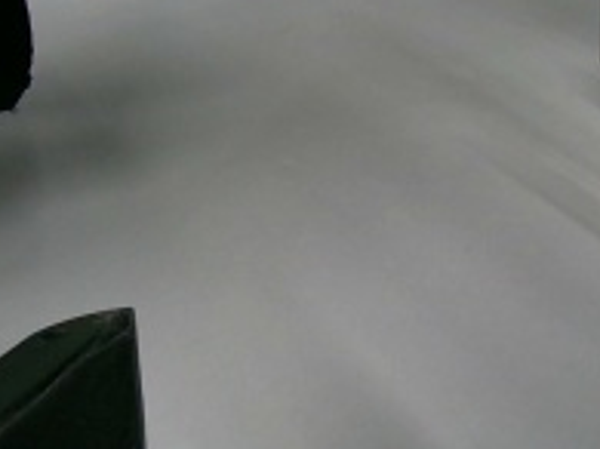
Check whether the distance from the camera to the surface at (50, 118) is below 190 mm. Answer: Nope.
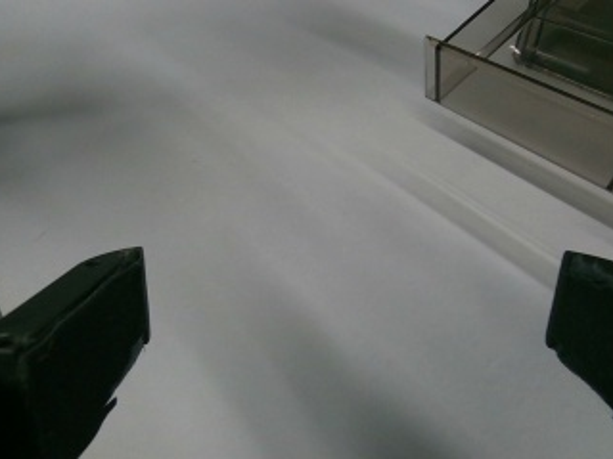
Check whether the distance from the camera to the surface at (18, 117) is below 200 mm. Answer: Nope.
